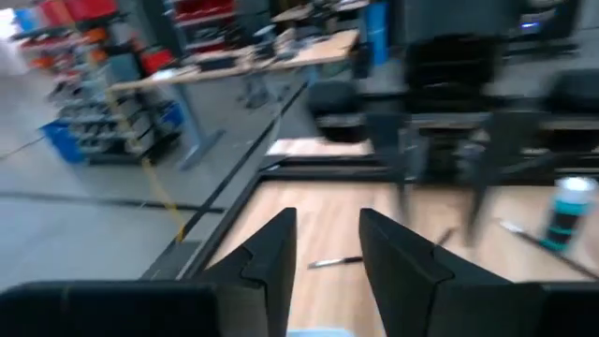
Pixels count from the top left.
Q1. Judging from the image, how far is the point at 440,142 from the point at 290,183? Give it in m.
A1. My estimate is 0.30 m.

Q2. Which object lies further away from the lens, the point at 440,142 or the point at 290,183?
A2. The point at 290,183 is further away.

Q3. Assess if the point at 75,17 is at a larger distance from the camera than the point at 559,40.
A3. No.

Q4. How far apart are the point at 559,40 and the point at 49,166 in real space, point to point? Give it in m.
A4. Straight line: 5.53 m.

